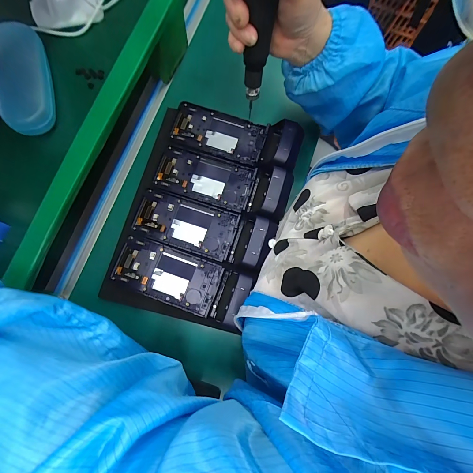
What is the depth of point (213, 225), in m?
0.379
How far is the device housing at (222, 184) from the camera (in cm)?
41.9
